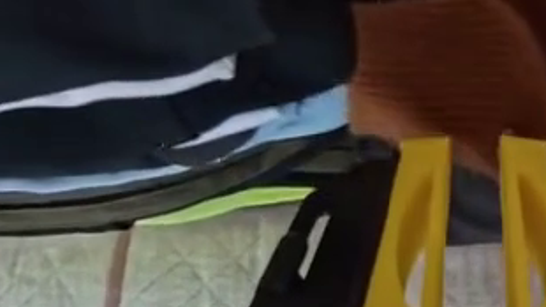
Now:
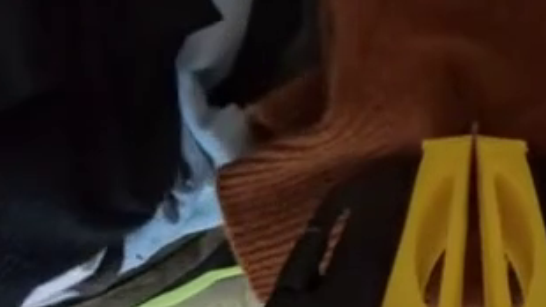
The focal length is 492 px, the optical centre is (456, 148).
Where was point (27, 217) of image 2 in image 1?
[294, 50]
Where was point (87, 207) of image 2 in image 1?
[331, 58]
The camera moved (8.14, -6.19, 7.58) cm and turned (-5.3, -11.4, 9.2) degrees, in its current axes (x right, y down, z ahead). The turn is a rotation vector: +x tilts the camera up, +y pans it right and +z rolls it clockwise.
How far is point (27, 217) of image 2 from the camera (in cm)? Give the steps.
Same point in image 1: (294, 50)
Lens distortion: too large to triangulate
Estimated depth ≈ 9.8 cm
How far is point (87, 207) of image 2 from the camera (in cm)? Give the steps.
Same point in image 1: (331, 58)
Lens distortion: too large to triangulate
Estimated depth ≈ 11.0 cm
